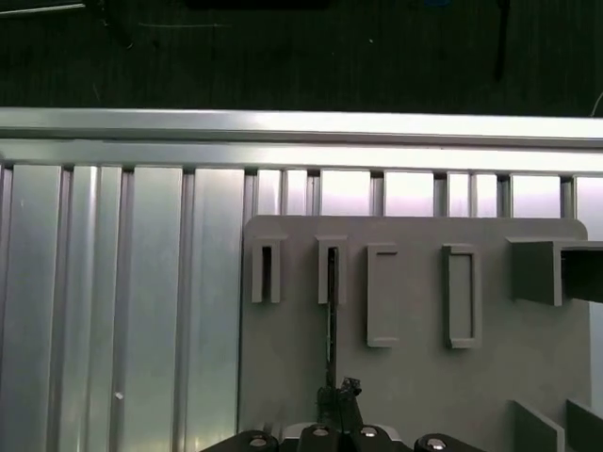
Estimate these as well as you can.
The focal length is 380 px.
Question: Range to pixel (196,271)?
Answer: around 0.231 m

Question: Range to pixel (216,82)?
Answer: around 1.033 m

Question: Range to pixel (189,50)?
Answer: around 1.037 m

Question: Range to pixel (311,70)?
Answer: around 1.030 m

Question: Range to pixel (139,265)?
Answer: around 0.231 m

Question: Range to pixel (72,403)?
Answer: around 0.231 m

